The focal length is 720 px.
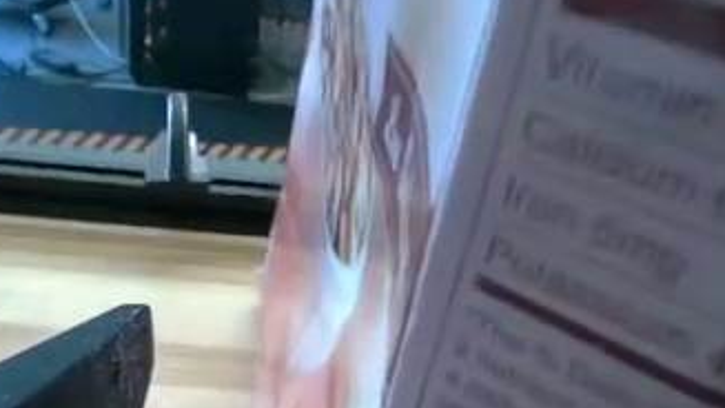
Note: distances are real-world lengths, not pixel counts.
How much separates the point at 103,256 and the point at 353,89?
0.207 meters

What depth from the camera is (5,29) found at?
126.81 inches

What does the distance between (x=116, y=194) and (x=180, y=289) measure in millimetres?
58

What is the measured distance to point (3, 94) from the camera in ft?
8.619

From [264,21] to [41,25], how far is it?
1093 mm

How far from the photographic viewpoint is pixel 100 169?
0.309 meters

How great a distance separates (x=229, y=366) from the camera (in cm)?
24.0

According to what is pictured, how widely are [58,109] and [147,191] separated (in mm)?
2506

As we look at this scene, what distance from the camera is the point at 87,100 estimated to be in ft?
8.751

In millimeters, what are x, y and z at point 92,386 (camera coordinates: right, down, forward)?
(-33, 22, 87)

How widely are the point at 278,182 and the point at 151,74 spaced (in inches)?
110.64

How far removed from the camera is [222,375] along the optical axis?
23.5 centimetres

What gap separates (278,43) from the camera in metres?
3.188

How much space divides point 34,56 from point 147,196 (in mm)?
3023

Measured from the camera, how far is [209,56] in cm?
291.8

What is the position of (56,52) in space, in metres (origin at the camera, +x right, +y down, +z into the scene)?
(-1.303, -0.646, 3.058)

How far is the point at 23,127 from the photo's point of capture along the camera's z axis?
2.415m

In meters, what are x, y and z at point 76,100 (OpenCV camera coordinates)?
(-1.057, -0.380, 2.655)
